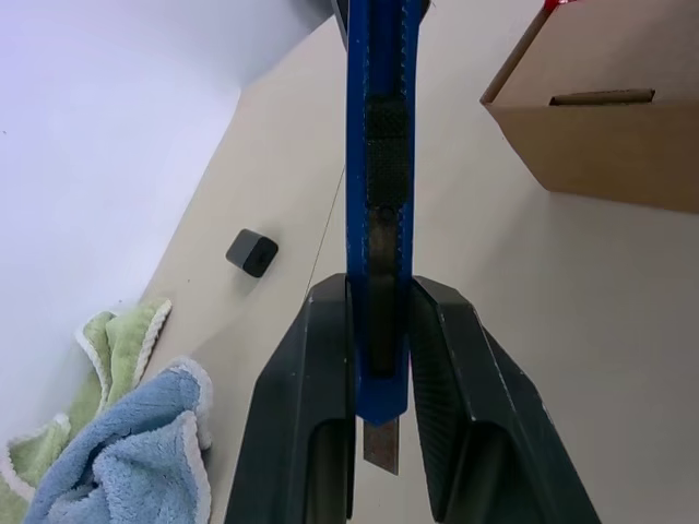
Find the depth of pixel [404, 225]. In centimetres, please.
8.7 cm.
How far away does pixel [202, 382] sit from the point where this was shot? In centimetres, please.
28.4 cm.
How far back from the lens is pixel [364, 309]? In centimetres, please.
9.0 cm.
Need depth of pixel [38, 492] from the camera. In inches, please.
11.6 in.
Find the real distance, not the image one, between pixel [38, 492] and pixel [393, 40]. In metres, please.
0.366 m.
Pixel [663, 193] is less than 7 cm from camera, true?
No.
